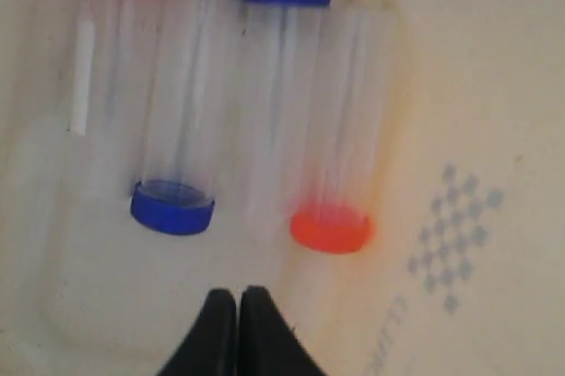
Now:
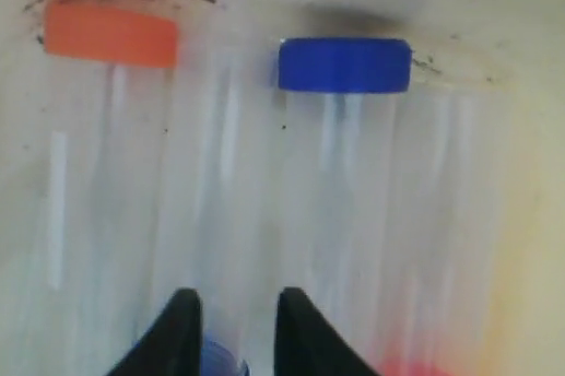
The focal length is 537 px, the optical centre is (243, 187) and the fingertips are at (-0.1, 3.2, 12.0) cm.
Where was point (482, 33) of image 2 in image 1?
out of view
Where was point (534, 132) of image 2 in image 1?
[411, 45]
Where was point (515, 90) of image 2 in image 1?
[399, 14]
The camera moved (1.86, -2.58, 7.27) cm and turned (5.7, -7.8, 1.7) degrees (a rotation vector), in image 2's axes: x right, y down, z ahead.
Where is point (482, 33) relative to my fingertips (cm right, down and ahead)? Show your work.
In image 1: out of view, so can't triangulate
Depth ≈ 12.1 cm
Right of the camera = (x - centre x) · depth / focal length = (482 - 243) · 12.1 / 537 = 5.4 cm
Down from the camera = (y - centre y) · depth / focal length = (33 - 187) · 12.1 / 537 = -3.5 cm
Offset = (right, down, depth) - fingertips = (5.4, -3.5, 12.1) - (-0.1, 3.2, 12.0) = (5.5, -6.7, 0.1) cm
Is that point where the fingertips would close? no
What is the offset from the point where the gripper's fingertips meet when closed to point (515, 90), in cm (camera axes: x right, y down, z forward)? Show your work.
In image 1: (399, 14)
Lens distortion: small
With the camera's turn undone = (399, 14) rotated by (-5.7, 7.8, -1.7) degrees = (472, 59)
Shift in x = 472 - 515 = -43 px
Pixels from centre = 472 - 243 = 229 px
Depth = (focal length · move right - pixels from centre · move ahead) / shift = (537 · 1.86 - 229 · 7.27) / (-43) = (998.82 - 1664.83) / (-43) = -666.01 / (-43) = 15.5 cm
Right of the camera = (x - centre x) · depth / focal length = (515 - 243) · 15.5 / 537 = 7.9 cm
Down from the camera = (y - centre y) · depth / focal length = (90 - 187) · 15.5 / 537 = -2.8 cm
Offset = (right, down, depth) - fingertips = (7.9, -2.8, 15.5) - (-0.1, 3.2, 12.0) = (8.0, -6.0, 3.5) cm
Is that point where the fingertips would close? no
